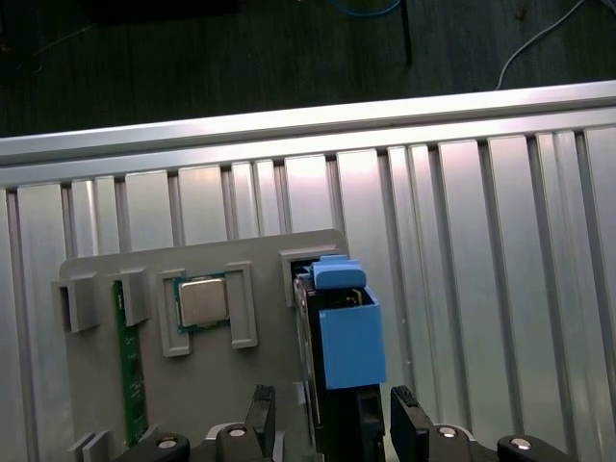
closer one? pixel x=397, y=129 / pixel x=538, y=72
pixel x=397, y=129

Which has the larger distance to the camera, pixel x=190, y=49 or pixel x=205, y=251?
pixel x=190, y=49

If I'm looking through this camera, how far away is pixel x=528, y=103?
0.296 m

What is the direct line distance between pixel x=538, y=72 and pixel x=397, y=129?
1.170 m

